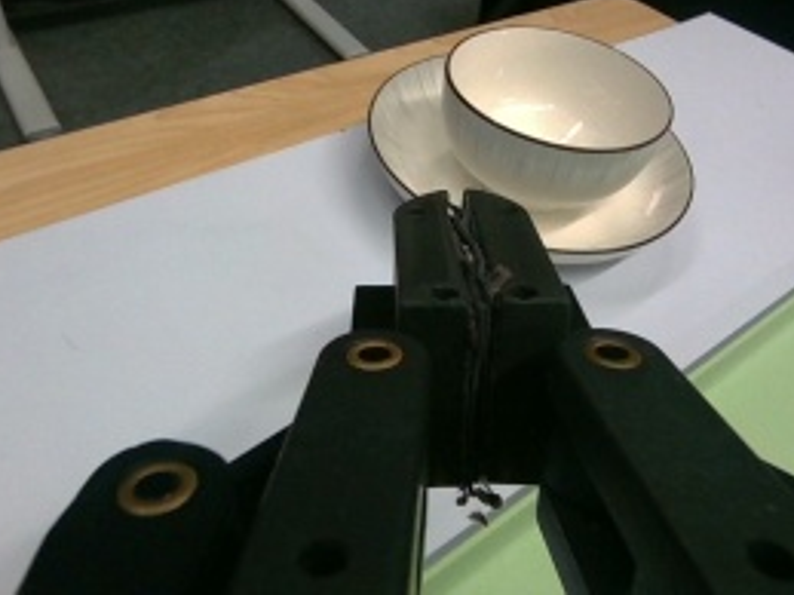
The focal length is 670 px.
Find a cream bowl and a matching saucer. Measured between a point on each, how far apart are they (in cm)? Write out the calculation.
Cream bowl: pixel (556, 111), depth ≈ 38.0 cm
Matching saucer: pixel (596, 234), depth ≈ 34.2 cm
Offset across the image ≈ 7.0 cm
Depth offset = 38.0 - 34.2 = 3.8 cm
Distance = sqrt(offset across the image^2 + depth offset^2) = sqrt(7.0^2 + 3.8^2) = 8.0 cm
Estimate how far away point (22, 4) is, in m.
1.747
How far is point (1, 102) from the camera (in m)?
1.435
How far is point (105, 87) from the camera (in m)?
1.519
